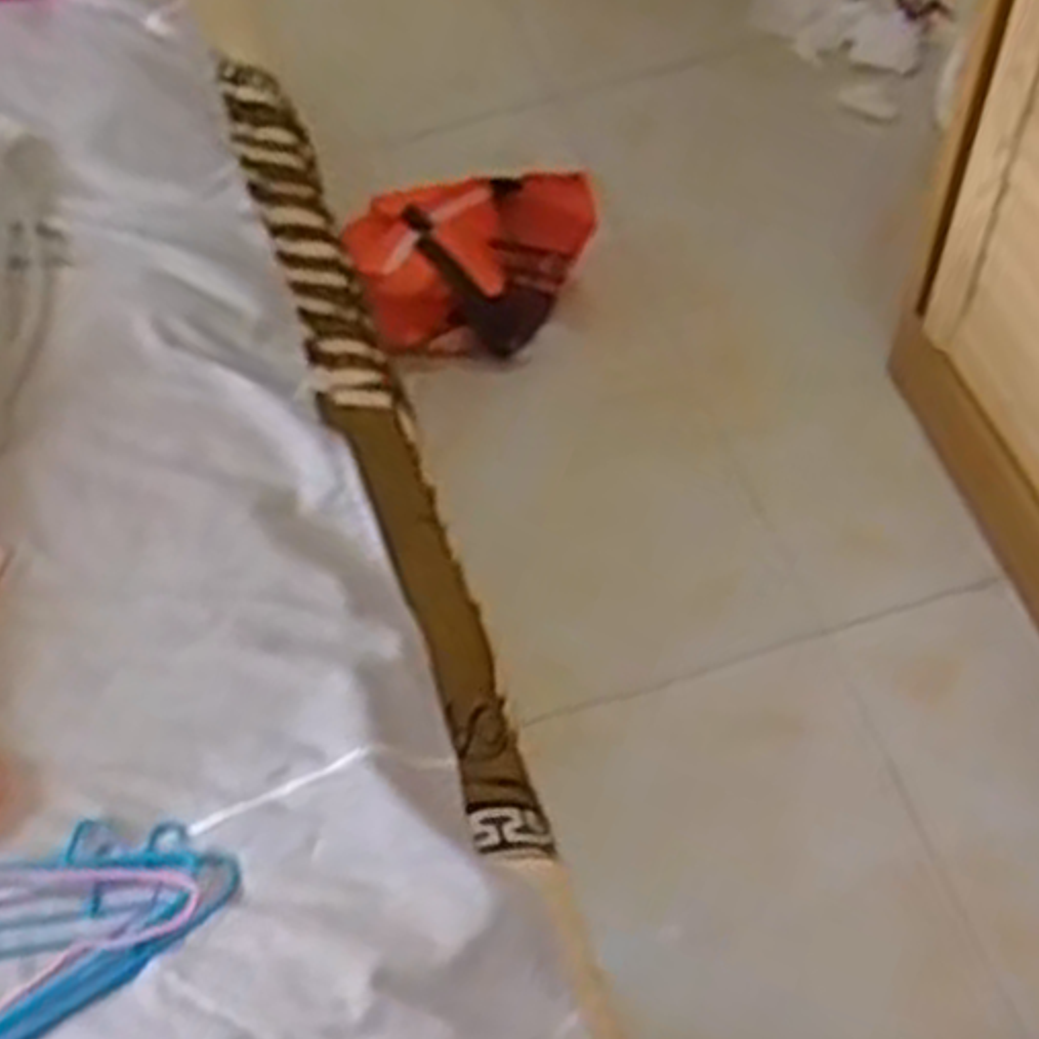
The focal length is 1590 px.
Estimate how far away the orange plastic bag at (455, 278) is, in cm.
166.7
